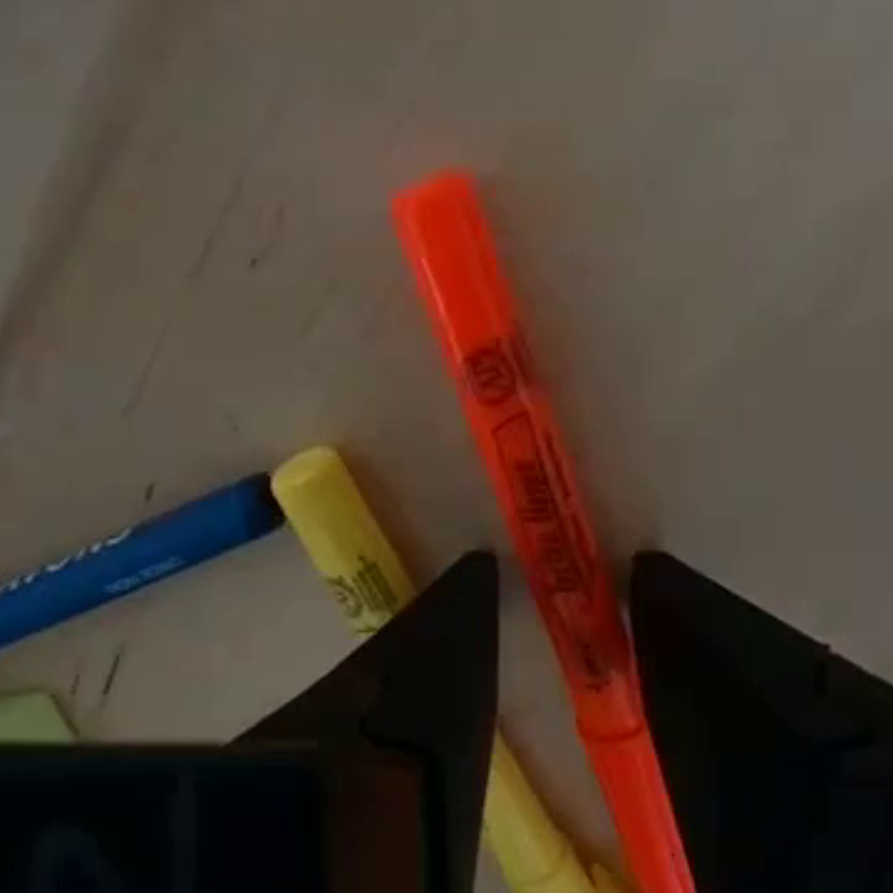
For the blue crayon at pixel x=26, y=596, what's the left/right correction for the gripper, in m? Left 0.071 m
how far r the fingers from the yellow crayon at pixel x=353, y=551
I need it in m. About 0.032 m
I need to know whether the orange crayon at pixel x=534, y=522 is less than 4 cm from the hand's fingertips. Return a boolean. True
